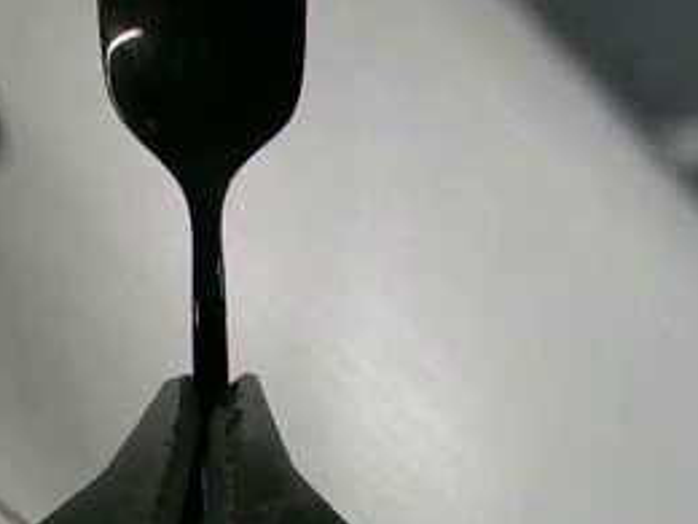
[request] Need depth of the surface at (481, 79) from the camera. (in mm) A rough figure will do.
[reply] 235 mm
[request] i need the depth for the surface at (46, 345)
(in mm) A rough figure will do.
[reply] 262 mm
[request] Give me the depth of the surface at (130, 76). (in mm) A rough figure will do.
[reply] 129 mm
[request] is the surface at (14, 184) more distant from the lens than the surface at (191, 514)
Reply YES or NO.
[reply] YES
